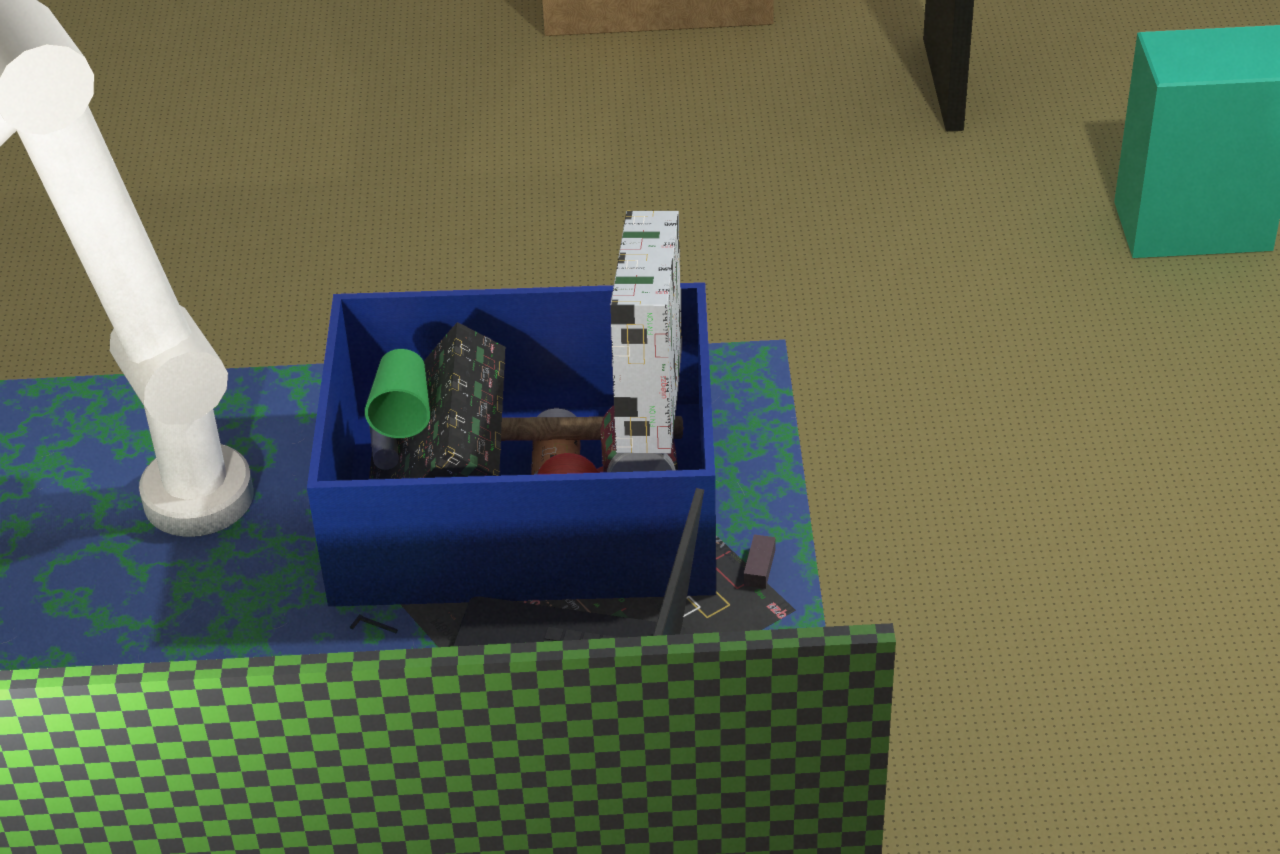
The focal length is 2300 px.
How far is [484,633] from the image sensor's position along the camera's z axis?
91.05 inches

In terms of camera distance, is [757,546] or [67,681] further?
[757,546]

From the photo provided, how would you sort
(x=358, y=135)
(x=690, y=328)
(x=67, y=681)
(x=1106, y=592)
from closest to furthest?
1. (x=67, y=681)
2. (x=690, y=328)
3. (x=1106, y=592)
4. (x=358, y=135)

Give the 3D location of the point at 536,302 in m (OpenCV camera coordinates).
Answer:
(-0.111, -0.134, 2.469)

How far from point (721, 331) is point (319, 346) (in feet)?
2.12

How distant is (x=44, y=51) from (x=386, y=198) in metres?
1.96

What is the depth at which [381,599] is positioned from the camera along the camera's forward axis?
235.7 centimetres

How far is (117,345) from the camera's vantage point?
2.34m

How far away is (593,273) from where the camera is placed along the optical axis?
3.80m

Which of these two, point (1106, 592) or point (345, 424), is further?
point (1106, 592)

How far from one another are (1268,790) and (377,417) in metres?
1.33

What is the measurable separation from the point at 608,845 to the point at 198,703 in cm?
38.3

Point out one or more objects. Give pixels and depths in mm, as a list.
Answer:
- box (646, 332): 2211 mm
- hex key (372, 623): 2340 mm

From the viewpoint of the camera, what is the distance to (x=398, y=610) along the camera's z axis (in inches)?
92.78

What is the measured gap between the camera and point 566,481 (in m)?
2.25

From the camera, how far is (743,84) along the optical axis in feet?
13.74

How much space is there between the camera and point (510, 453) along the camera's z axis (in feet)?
8.27

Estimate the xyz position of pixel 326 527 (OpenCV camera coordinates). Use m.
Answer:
(-0.312, 0.100, 2.285)
